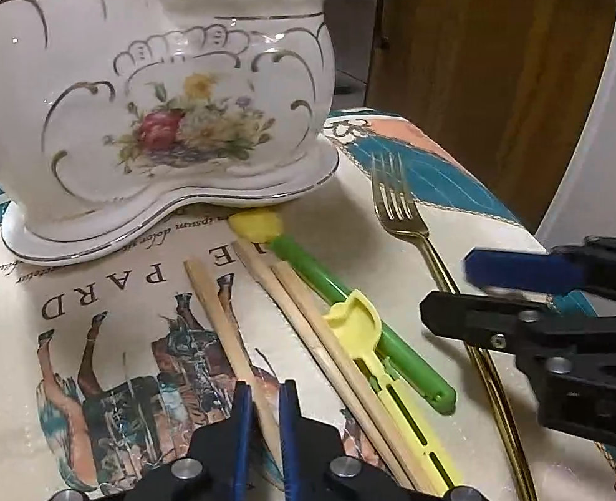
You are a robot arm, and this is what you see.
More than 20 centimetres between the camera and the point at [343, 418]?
no
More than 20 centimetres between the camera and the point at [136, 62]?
no
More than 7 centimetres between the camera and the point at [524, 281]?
yes
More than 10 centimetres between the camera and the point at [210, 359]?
yes
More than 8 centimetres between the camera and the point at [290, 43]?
yes
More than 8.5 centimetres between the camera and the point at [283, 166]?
yes
